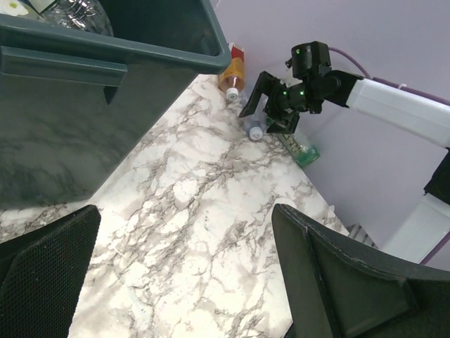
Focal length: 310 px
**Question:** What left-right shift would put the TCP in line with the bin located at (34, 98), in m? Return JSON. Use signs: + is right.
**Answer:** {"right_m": -0.11}

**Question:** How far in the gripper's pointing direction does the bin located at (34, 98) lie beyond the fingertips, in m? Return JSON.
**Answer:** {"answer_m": 0.10}

